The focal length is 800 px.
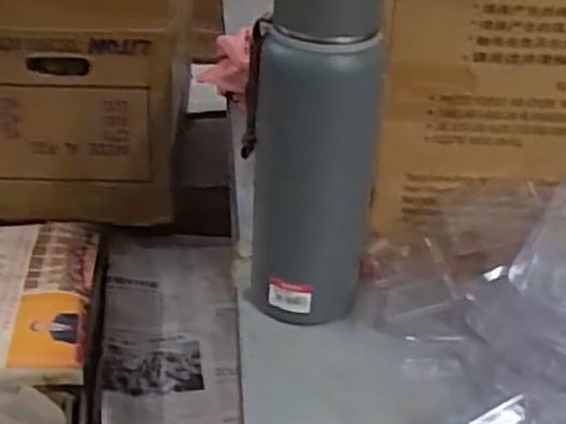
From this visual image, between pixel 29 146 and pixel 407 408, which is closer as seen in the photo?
pixel 407 408

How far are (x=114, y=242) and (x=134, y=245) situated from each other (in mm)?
38

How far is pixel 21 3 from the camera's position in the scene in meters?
1.112

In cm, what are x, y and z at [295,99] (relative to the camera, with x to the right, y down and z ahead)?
(0.8, -7.6, 54.3)

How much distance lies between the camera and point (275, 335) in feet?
2.010

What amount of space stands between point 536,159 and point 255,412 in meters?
0.298

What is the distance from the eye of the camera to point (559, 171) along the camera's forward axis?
0.643 meters

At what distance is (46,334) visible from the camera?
3.387 ft

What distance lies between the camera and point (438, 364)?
59.3cm

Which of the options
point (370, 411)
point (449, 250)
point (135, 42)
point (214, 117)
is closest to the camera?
point (370, 411)

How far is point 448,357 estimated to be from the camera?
0.590 m

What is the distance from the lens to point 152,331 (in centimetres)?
117.7

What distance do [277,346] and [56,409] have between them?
1.654 ft

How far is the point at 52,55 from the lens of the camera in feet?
3.749

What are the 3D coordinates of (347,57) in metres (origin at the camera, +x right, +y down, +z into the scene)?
(0.041, -0.099, 0.516)

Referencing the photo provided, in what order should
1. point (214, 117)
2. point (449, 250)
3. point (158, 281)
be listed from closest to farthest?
point (449, 250)
point (158, 281)
point (214, 117)

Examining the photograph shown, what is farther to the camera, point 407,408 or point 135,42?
point 135,42

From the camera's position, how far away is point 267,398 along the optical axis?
0.548 m

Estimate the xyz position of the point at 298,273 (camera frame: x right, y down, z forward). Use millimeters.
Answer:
(12, 46, 595)

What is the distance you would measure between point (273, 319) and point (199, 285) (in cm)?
64.7

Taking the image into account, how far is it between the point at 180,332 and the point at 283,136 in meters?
0.653

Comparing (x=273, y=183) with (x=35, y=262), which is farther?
(x=35, y=262)

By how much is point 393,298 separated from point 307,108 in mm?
157
